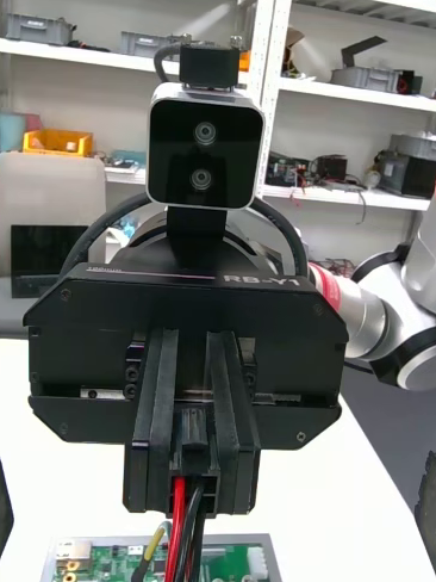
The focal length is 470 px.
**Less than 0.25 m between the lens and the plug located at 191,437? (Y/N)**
Y.

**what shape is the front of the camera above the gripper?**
it's a square with rounded corners.

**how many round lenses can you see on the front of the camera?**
there are two lenses.

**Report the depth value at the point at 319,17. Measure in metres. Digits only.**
2.61

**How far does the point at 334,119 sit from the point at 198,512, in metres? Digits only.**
3.14

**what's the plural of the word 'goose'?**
the plural of goose is geese.

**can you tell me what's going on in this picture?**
a black robot gripper is holding a connector with wires over a green circuit board on a white table, with shelves of equipment behind it.

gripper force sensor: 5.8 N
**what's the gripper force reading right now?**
5.8 N

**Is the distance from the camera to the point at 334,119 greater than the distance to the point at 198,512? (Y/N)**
Y.

